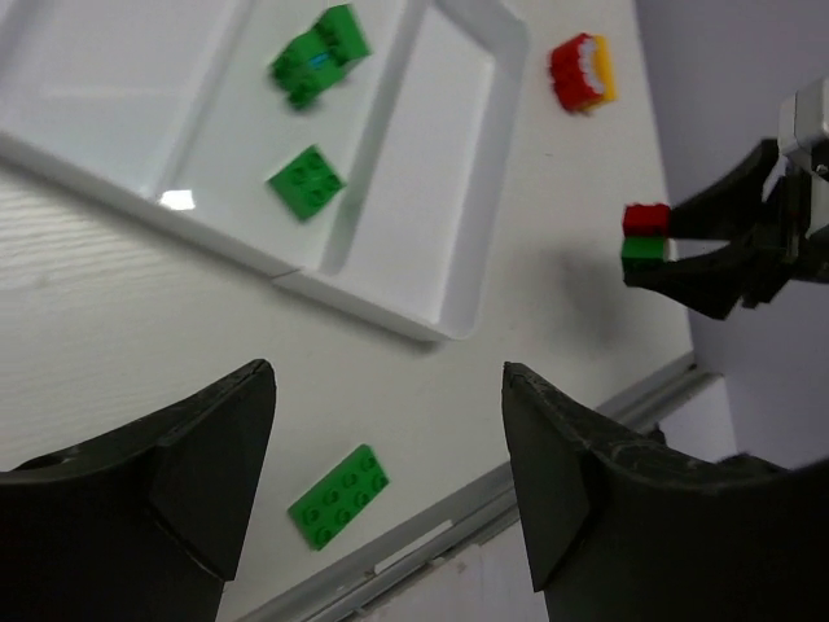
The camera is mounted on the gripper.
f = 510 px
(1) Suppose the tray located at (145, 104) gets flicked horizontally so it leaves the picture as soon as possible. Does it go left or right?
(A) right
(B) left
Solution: B
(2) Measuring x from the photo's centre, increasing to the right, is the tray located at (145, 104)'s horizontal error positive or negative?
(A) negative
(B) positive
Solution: A
